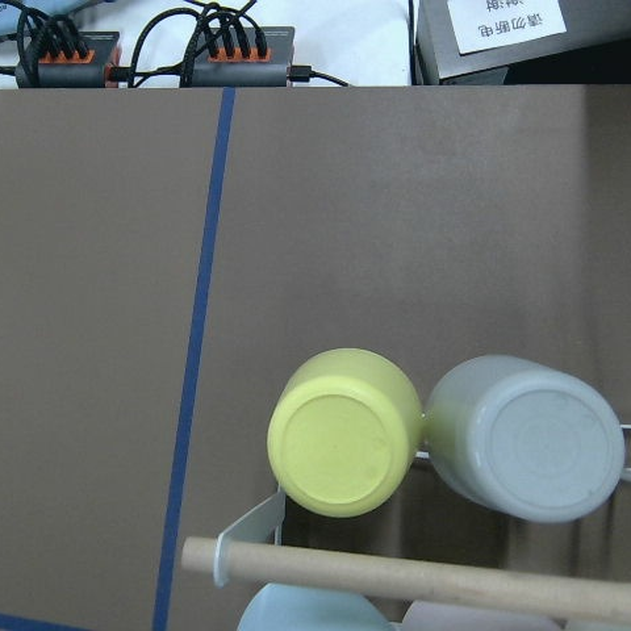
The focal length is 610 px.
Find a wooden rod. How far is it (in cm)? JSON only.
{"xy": [556, 597], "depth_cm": 20.6}
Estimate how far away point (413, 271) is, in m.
0.41
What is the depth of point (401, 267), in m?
0.41
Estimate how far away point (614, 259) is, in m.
0.39
